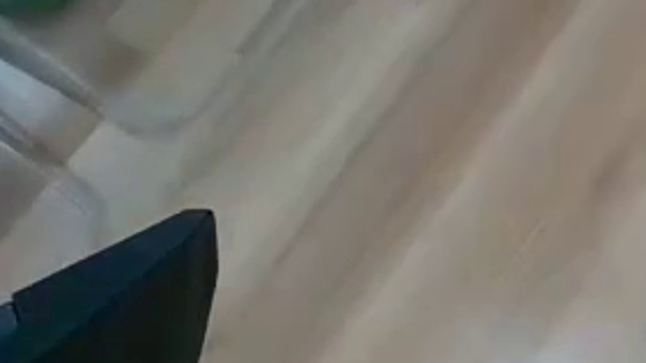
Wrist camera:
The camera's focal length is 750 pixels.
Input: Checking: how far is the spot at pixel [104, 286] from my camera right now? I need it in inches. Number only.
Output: 3
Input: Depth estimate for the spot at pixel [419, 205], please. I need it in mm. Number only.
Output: 206
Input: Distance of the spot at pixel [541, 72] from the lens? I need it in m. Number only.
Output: 0.21
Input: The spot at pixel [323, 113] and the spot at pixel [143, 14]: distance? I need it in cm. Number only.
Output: 10
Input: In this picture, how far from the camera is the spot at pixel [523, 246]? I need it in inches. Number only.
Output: 7
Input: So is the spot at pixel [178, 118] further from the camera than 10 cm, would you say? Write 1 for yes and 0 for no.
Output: 1
